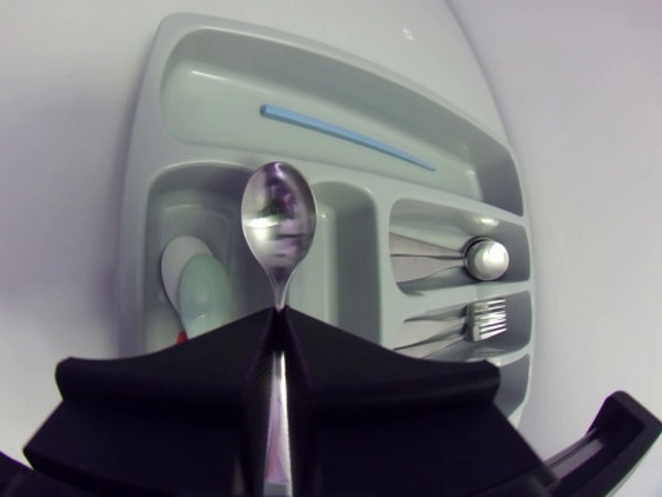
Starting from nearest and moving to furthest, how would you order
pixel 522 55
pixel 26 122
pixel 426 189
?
pixel 26 122
pixel 426 189
pixel 522 55

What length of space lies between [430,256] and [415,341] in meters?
0.070

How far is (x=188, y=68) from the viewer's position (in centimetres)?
14.1

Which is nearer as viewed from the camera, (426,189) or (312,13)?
(426,189)

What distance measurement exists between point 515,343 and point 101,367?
13.37 inches

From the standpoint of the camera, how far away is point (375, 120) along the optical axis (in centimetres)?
23.0

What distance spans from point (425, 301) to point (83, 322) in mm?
176

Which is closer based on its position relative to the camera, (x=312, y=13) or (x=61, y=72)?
(x=61, y=72)

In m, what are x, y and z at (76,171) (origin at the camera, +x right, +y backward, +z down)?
(-0.118, -0.109, -0.036)

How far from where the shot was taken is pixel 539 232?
1.545ft

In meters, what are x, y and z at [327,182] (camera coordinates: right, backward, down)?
(-0.001, -0.145, -0.031)

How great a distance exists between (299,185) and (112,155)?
9.7cm

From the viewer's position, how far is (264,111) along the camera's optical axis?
0.172m

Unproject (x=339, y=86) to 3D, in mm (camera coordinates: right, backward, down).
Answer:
(9, -187, -106)

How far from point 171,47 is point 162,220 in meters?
0.085

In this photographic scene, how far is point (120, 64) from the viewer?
4.85 inches

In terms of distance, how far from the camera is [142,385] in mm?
33

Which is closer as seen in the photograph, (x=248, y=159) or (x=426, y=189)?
(x=248, y=159)

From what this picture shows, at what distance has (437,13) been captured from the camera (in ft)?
1.428

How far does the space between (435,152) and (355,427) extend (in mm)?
291

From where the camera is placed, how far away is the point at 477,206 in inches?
8.61

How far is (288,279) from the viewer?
11.2 centimetres

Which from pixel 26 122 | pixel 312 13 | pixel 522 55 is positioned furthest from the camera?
pixel 522 55
